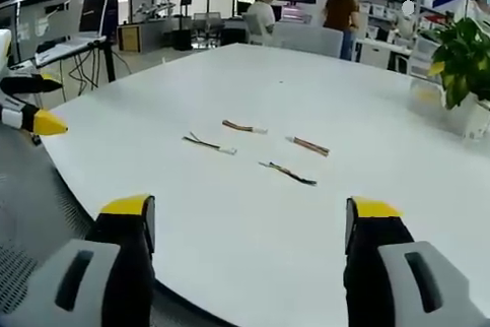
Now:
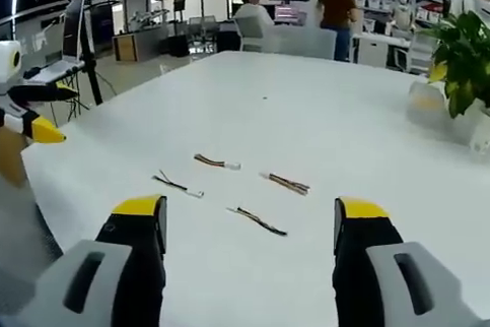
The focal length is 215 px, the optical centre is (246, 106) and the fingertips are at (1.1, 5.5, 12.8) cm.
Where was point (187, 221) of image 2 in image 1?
[222, 173]
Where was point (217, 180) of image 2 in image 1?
[247, 141]
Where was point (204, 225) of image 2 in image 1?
[239, 176]
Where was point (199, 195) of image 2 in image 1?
[232, 152]
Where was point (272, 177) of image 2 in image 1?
[297, 141]
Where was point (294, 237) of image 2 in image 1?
[322, 186]
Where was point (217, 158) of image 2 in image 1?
[245, 124]
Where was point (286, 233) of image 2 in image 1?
[316, 182]
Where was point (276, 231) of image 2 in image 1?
[306, 181]
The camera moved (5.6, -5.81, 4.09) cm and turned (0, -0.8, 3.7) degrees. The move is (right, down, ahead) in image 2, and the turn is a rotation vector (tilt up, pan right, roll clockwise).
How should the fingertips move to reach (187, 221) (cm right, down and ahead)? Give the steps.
Same point in image 1: (222, 173)
Lens distortion: too large to triangulate
Estimated depth ≈ 25.1 cm
Right of the camera ≈ -7.9 cm
Down from the camera ≈ 15.4 cm
From the fingertips = (right, down, depth) − fingertips = (-7.9, 15.4, 25.1) − (1.1, 5.5, 12.8) = (-9.0, 9.9, 12.3) cm
Would closing now pinch that exact spot? no
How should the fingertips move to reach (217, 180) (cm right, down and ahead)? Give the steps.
Same point in image 1: (247, 141)
Lens distortion: too large to triangulate
Estimated depth ≈ 32.6 cm
Right of the camera ≈ -4.6 cm
Down from the camera ≈ 11.7 cm
From the fingertips = (right, down, depth) − fingertips = (-4.6, 11.7, 32.6) − (1.1, 5.5, 12.8) = (-5.7, 6.2, 19.8) cm
Would closing now pinch that exact spot? no
